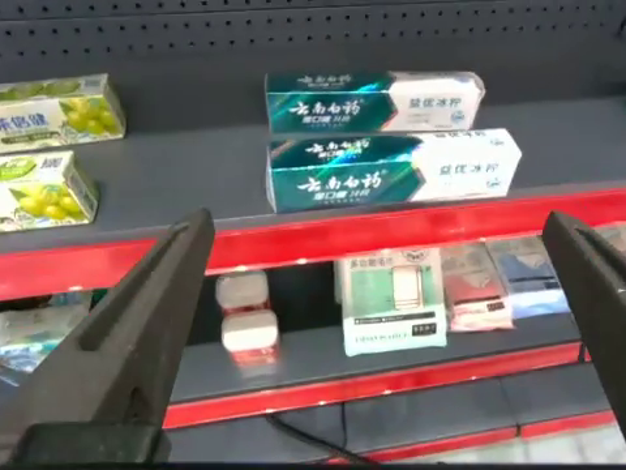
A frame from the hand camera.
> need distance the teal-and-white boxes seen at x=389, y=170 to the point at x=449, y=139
2.4 inches
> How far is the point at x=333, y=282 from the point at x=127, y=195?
18.0 inches
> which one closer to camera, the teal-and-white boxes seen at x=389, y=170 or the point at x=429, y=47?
The teal-and-white boxes seen at x=389, y=170
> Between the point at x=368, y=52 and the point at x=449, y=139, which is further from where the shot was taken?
The point at x=368, y=52
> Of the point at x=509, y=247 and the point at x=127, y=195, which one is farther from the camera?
The point at x=509, y=247
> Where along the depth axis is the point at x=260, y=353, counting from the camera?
26.1 inches
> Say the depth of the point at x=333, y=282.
30.8 inches
